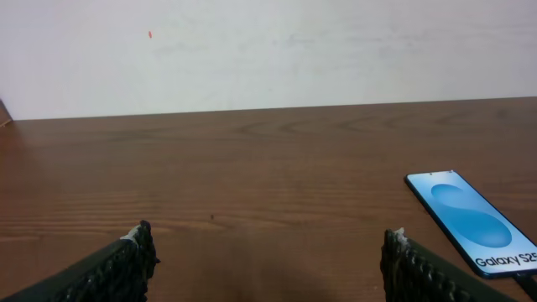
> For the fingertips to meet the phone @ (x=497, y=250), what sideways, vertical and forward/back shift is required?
To get to the phone: 22.9 centimeters right, 13.7 centimeters down and 13.0 centimeters forward.
